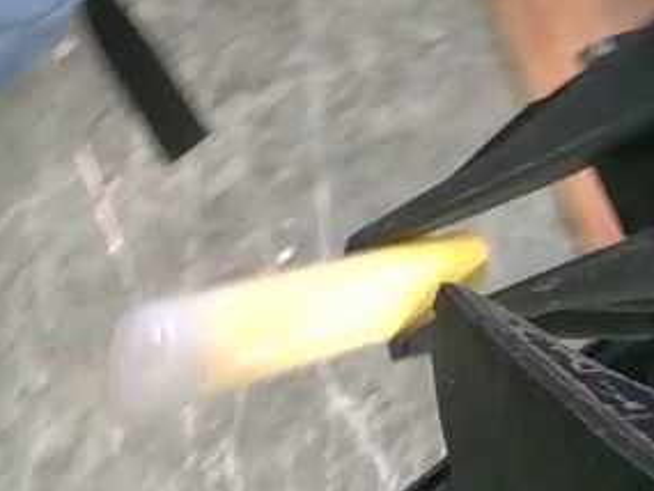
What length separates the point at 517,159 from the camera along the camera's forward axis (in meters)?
0.23

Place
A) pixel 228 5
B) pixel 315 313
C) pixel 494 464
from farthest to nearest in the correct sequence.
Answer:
pixel 228 5, pixel 315 313, pixel 494 464

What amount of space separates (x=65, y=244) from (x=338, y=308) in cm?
20.5

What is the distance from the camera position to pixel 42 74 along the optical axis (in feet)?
1.28

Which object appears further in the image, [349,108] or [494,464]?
[349,108]

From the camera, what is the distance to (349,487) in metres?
0.48

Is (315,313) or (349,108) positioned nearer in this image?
(315,313)

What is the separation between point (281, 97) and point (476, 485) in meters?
0.37

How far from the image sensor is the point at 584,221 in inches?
25.13

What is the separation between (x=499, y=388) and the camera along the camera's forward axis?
0.394 ft

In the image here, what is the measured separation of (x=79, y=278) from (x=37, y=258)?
20 mm

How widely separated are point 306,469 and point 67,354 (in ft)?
0.44

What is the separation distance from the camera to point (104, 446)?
0.40 meters

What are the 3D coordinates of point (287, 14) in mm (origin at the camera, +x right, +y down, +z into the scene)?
(-20, -115, 489)

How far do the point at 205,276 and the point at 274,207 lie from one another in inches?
2.08

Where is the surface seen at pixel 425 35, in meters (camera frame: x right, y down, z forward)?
(0.053, -0.117, 0.558)

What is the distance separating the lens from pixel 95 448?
39.2 centimetres

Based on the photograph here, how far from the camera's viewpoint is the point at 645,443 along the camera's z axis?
0.09 metres

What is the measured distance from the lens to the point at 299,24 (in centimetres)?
49.3

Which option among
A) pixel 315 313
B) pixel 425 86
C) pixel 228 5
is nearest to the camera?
pixel 315 313

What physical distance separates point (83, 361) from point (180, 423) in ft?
0.18

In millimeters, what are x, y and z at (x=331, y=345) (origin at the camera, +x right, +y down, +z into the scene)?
(0, 21, 217)
